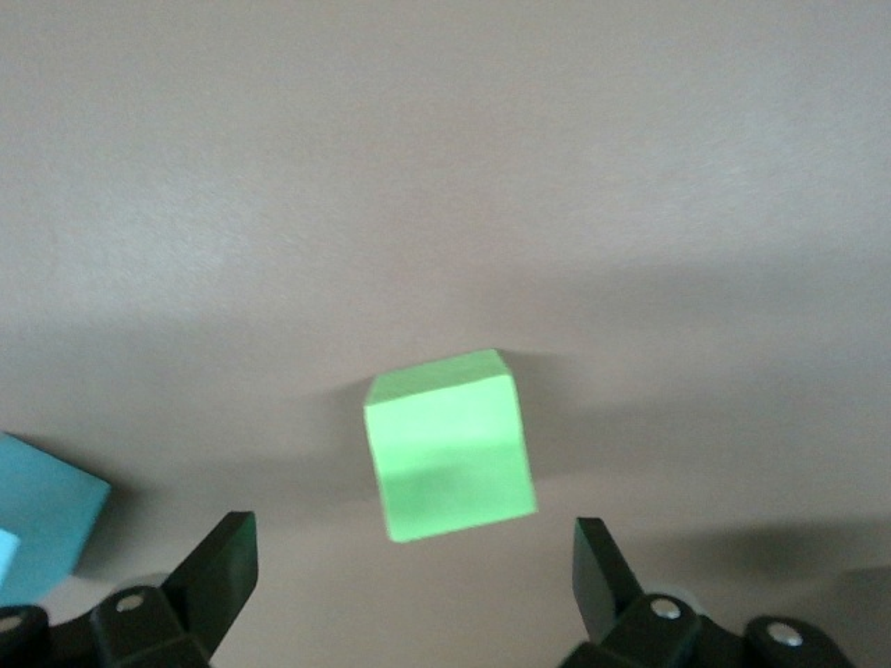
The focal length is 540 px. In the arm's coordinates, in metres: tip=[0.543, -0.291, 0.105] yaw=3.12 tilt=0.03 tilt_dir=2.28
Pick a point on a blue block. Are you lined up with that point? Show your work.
Blue block: at (50, 501)
Where the gripper would land: (421, 482)
Offset right in the picture ≈ -0.171 m
Offset up in the picture ≈ -0.018 m
Picture right, in the arm's axes = (cos(yaw), sin(yaw)) = (cos(3.12), sin(3.12)) = (-1.000, 0.022)
Picture up, in the arm's axes = (-sin(yaw), cos(yaw)) = (-0.022, -1.000)
Move = offset right × picture right + offset up × picture up = -0.171 × (-1.000, 0.022) + (-0.018) × (-0.022, -1.000) = (0.171, 0.014) m
New position = tip + move = (0.543, -0.291) + (0.171, 0.014) = (0.714, -0.277) m
Distance to move = √(0.171² + 0.014²) = 0.172 m
Lined up (within 0.02 m)? 0.172 ≥ 0.02, so no
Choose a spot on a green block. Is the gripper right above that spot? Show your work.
Green block: at (443, 423)
Where the gripper would land: (421, 482)
Offset right in the picture ≈ 0.009 m
Offset up in the picture ≈ 0.024 m
Picture right, in the arm's axes = (cos(yaw), sin(yaw)) = (cos(3.12), sin(3.12)) = (-1.000, 0.022)
Picture up, in the arm's axes = (-sin(yaw), cos(yaw)) = (-0.022, -1.000)
Move = offset right × picture right + offset up × picture up = 0.009 × (-1.000, 0.022) + 0.024 × (-0.022, -1.000) = (-0.010, -0.024) m
New position = tip + move = (0.543, -0.291) + (-0.010, -0.024) = (0.533, -0.315) m
Distance to move = √((-0.010)² + (-0.024)²) = 0.026 m
Lined up (within 0.02 m)? 0.026 ≥ 0.02, so no
